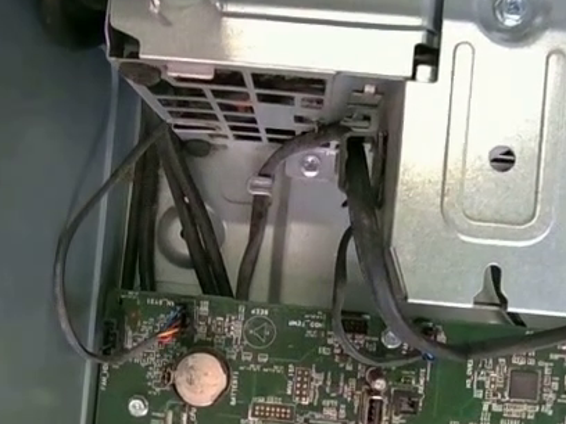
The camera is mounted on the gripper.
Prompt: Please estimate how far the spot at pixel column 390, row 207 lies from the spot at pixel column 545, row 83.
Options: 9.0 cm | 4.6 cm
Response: 4.6 cm

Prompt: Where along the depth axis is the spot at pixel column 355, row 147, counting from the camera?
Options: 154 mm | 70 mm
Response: 154 mm

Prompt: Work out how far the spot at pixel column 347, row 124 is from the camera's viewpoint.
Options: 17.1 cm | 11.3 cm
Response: 17.1 cm

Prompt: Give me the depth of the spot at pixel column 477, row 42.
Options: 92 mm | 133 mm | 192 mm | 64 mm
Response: 133 mm

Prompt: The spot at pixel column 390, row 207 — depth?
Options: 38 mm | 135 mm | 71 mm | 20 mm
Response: 135 mm

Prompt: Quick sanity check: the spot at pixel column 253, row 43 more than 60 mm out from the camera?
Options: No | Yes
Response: Yes

